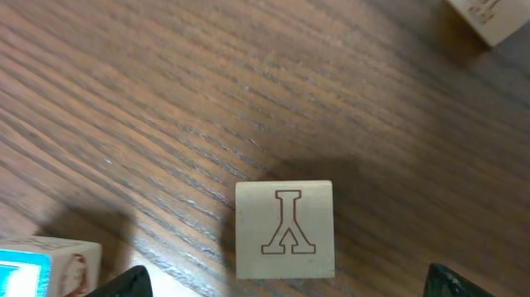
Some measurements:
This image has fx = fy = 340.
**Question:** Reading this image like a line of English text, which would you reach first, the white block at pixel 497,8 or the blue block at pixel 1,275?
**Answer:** the blue block

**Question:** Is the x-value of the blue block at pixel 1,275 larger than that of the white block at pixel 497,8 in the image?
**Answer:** no

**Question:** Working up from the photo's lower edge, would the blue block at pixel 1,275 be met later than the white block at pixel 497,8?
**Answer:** no

